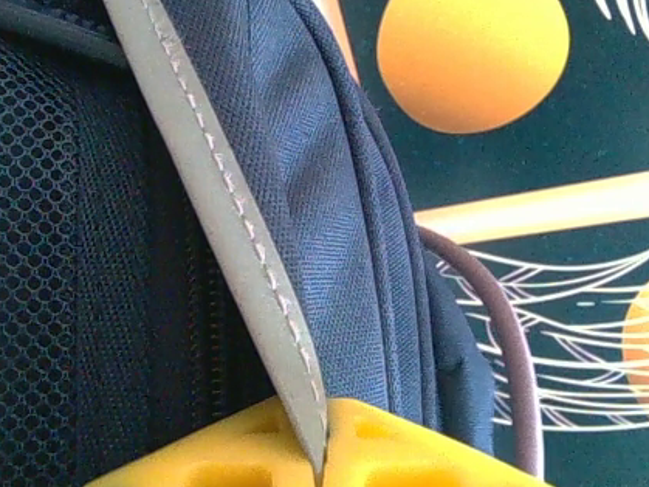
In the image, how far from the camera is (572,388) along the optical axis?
65.0 centimetres

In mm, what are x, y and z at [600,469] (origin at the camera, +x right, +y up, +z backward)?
(290, -237, -666)

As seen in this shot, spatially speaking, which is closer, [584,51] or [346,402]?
[346,402]

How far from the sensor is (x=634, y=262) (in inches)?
23.16

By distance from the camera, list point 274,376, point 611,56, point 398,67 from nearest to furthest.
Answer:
point 274,376 < point 611,56 < point 398,67

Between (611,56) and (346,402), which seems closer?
(346,402)

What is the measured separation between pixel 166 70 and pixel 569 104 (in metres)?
0.550

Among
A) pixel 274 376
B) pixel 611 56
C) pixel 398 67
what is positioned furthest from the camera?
pixel 398 67

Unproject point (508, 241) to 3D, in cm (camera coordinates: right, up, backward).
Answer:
(18.7, 0.3, -62.8)

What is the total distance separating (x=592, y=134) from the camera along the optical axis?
567mm

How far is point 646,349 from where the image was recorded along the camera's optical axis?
60.9 cm

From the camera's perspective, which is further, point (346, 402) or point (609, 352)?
point (609, 352)

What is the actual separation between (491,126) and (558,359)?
0.250 metres

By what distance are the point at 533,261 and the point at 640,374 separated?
150 mm

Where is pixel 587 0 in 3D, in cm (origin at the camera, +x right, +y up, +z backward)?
(23.3, 21.4, -53.2)

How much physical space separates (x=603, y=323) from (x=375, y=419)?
0.601m

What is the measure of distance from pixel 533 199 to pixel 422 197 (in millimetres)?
111

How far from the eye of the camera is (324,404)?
3.11 inches

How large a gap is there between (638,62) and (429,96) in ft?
0.616

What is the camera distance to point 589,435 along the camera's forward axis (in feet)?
2.162

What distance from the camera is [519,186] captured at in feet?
1.993

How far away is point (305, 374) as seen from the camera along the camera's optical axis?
0.079 metres

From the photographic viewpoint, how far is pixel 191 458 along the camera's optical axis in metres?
0.072
